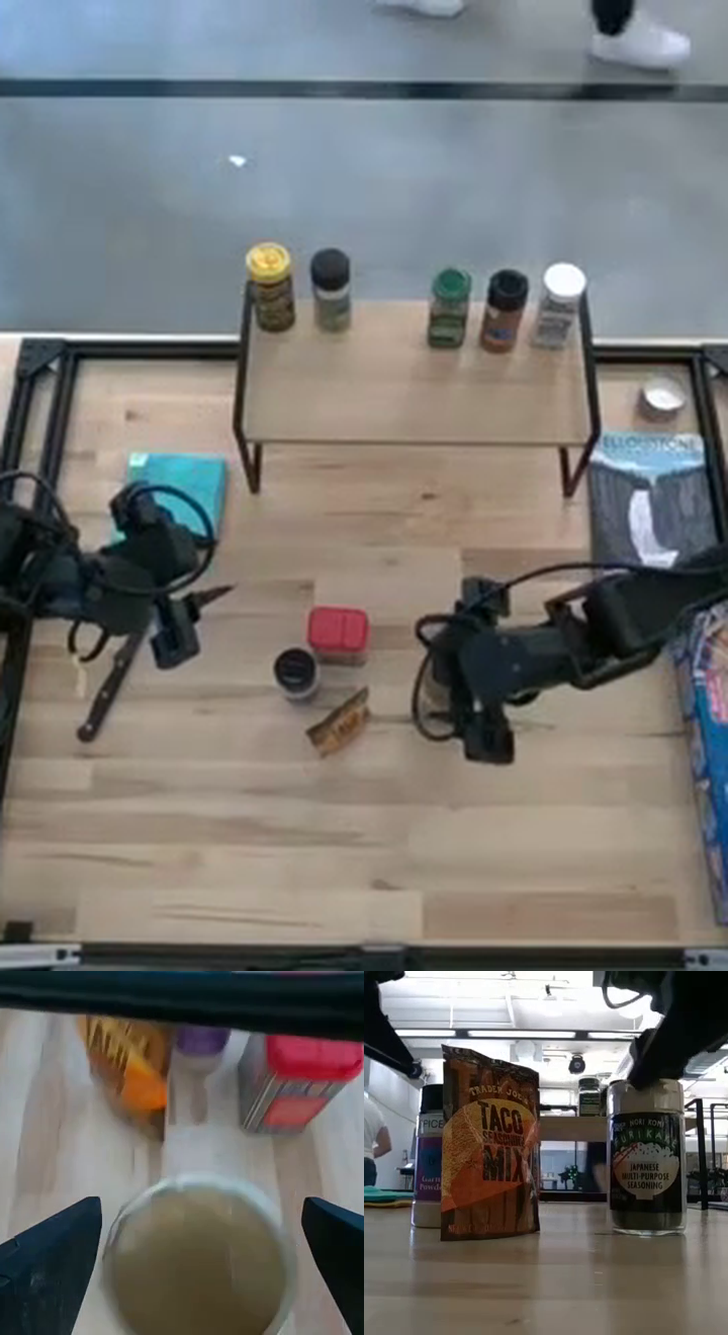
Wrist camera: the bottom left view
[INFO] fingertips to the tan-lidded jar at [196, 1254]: 0.6 inches
